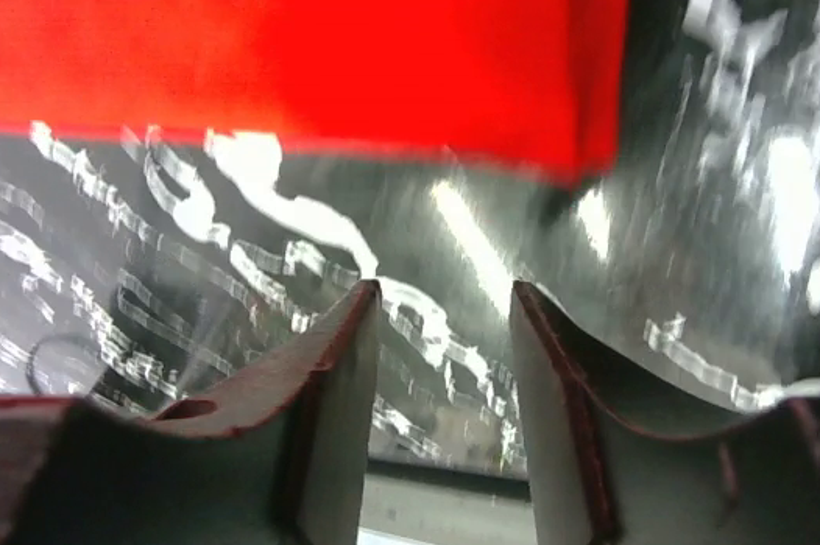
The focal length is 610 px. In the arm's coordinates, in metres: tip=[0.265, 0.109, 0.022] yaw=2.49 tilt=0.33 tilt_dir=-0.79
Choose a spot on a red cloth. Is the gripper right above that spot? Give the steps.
Red cloth: pixel (155, 8)
Spot straight below the gripper: (465, 239)
Gap right in the picture ~ -0.068 m
Gap up in the picture ~ 0.058 m
Picture right, in the arm's axes = (cos(yaw), sin(yaw)) = (cos(2.49), sin(2.49)) = (-0.795, 0.606)
Picture up, in the arm's axes = (-sin(yaw), cos(yaw)) = (-0.606, -0.795)
Move = gap right * picture right + gap up * picture up = -0.068 * (-0.795, 0.606) + 0.058 * (-0.606, -0.795) = (0.019, -0.087) m
Goal = tip + move = (0.265, 0.109) + (0.019, -0.087) = (0.284, 0.022) m
Distance to move = sqrt(0.019**2 + (-0.087)**2) = 0.089 m
Lined up (within 0.02 m)? 0.089 >= 0.02, so no
